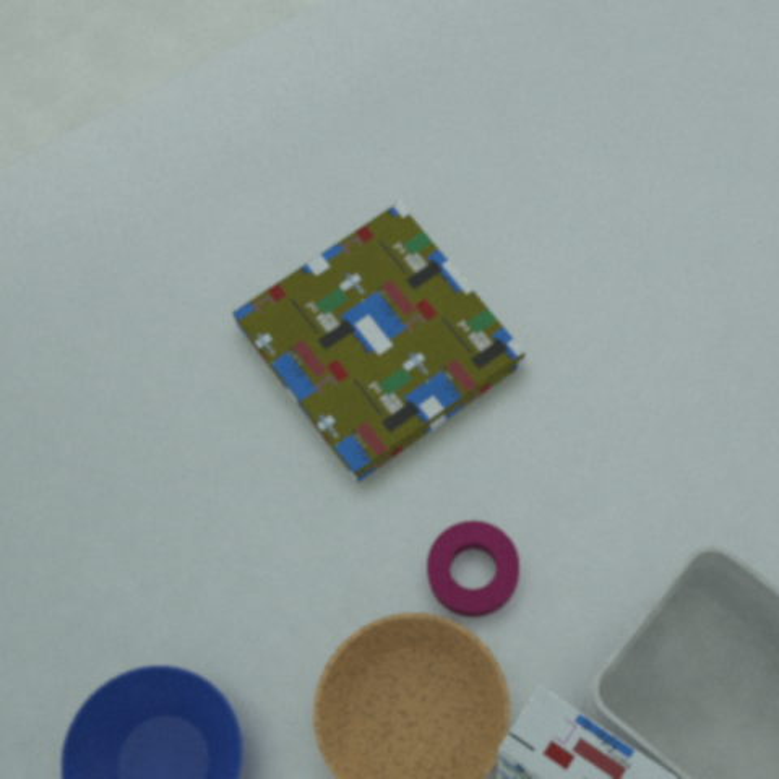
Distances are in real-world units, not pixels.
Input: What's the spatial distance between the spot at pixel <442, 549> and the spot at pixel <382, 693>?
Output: approximately 10.4 centimetres
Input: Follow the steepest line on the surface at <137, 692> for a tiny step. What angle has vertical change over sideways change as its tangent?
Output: approximately 53°
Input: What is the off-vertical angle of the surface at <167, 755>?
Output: approximately 90°
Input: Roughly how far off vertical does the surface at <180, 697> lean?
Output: approximately 40°
